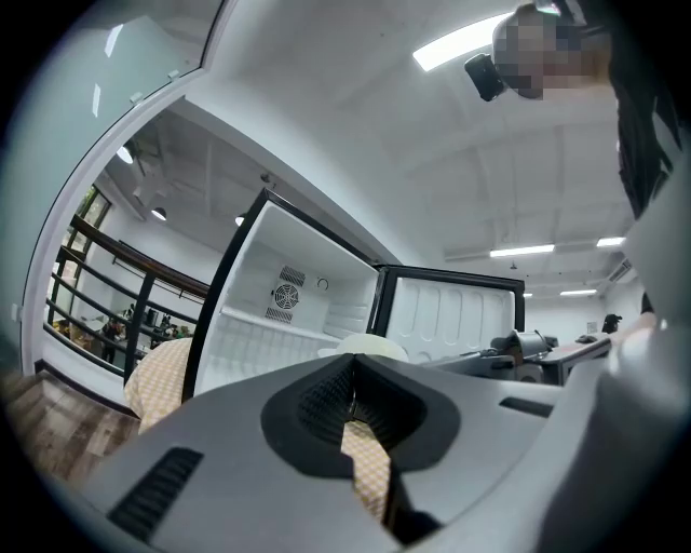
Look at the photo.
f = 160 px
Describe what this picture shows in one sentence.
A wide-angle camera looks over a grey gripper with black fingers at a small open fridge, with a yellow checked cloth nearby, a person with a blurred face at the upper right, and ceiling lights above.
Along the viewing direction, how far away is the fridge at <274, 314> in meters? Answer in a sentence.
In this image, the depth of the fridge at <274, 314> is roughly 0.48 metres.
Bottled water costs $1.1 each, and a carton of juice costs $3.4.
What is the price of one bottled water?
$1.1 each
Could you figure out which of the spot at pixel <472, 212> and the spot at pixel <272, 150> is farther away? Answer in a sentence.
Between the spot at pixel <472, 212> and the spot at pixel <272, 150>, the more distant from the lens is the spot at pixel <472, 212>.
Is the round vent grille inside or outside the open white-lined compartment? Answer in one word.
Inside
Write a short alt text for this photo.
Fisheye view past a grey gripper toward an open mini fridge in a bright white room.
